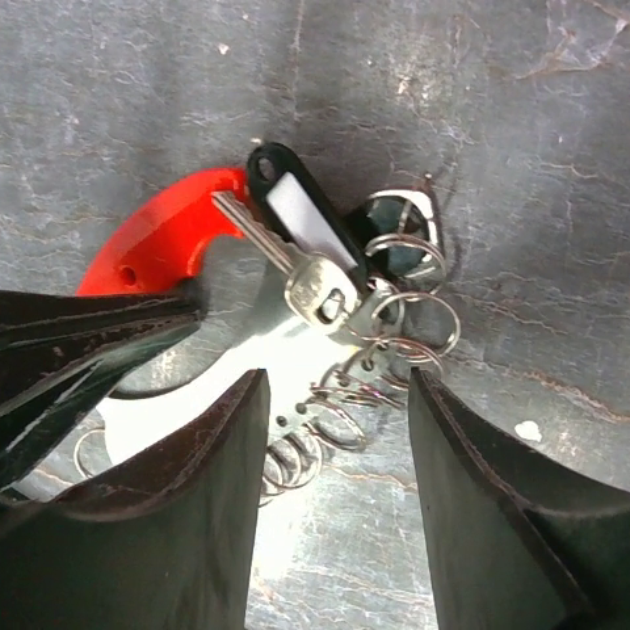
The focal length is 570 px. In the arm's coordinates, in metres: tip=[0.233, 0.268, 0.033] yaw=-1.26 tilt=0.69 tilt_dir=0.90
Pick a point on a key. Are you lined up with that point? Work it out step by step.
Key: pixel (322, 294)
Going straight down, the gripper lands at: (366, 356)
Gap right in the picture ≈ -0.009 m
Gap up in the picture ≈ 0.021 m
Picture right, in the arm's axes = (cos(yaw), sin(yaw)) = (cos(-1.26), sin(-1.26)) = (0.306, -0.952)
Picture up, in the arm's axes = (-sin(yaw), cos(yaw)) = (0.952, 0.306)
Move = gap right × picture right + gap up × picture up = -0.009 × (0.306, -0.952) + 0.021 × (0.952, 0.306) = (0.017, 0.015) m
New position = tip + move = (0.233, 0.268) + (0.017, 0.015) = (0.250, 0.283) m
Length of the move = √(0.017² + 0.015²) = 0.023 m
Lined up (within 0.02 m)? 0.023 ≥ 0.02, so no
